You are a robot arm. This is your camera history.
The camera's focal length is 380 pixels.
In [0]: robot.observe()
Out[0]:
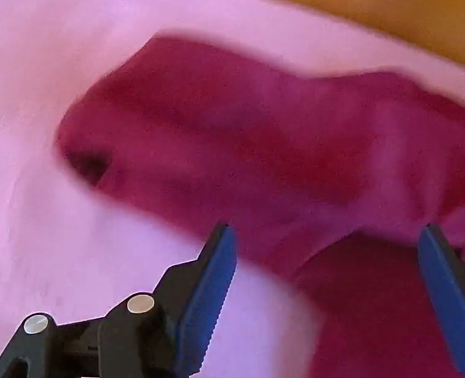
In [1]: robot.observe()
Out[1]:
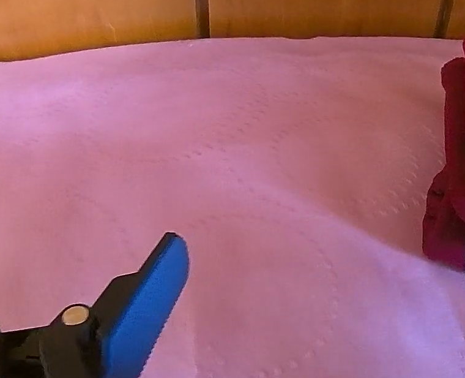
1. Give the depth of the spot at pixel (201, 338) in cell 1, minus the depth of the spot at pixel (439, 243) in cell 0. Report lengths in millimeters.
93 mm
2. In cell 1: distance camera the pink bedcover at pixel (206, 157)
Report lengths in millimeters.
280 mm
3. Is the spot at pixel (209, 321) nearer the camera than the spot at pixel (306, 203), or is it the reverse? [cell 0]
the spot at pixel (209, 321)
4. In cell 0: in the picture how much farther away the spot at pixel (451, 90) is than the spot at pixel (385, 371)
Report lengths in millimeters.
155 mm
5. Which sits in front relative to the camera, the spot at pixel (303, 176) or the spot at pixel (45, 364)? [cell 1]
the spot at pixel (45, 364)
